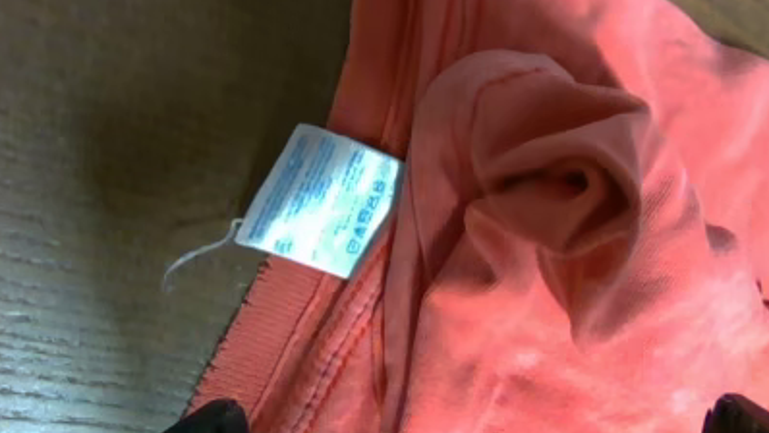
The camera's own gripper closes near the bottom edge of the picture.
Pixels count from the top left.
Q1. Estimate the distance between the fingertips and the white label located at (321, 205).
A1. 73 millimetres

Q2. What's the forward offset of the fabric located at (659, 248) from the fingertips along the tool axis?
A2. 54 millimetres

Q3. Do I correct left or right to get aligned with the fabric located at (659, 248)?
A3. Right

